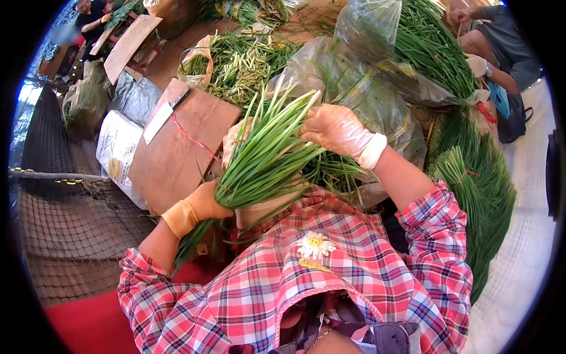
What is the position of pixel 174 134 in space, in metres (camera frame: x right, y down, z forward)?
(-0.378, -0.140, 0.522)

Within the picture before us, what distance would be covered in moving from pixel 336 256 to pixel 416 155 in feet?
2.09

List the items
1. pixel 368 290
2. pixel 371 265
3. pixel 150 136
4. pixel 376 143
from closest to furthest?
pixel 368 290, pixel 371 265, pixel 376 143, pixel 150 136

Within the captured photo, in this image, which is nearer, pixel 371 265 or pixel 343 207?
pixel 371 265

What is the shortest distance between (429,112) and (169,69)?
154.1 cm

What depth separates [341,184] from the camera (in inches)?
23.33

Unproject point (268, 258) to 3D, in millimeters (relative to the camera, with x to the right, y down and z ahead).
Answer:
(-23, 114, 233)

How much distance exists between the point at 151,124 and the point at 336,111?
65.8cm

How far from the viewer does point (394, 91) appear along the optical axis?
0.56 meters

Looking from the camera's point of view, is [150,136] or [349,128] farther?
[150,136]

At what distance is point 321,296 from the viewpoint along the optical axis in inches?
6.50

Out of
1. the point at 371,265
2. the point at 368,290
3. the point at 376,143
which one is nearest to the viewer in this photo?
the point at 368,290

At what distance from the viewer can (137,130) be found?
2.175 feet

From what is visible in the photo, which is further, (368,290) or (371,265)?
(371,265)

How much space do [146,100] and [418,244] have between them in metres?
1.43

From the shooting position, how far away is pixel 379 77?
0.54 metres

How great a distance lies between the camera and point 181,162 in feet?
1.69

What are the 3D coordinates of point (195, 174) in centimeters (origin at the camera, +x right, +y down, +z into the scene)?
(-27.5, -0.6, 50.8)

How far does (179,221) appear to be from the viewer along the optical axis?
0.868 feet

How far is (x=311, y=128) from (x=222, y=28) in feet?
3.58

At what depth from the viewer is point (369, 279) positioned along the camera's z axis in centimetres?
17.0

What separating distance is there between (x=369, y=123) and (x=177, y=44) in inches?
52.09

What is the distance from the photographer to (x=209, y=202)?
30.2 centimetres
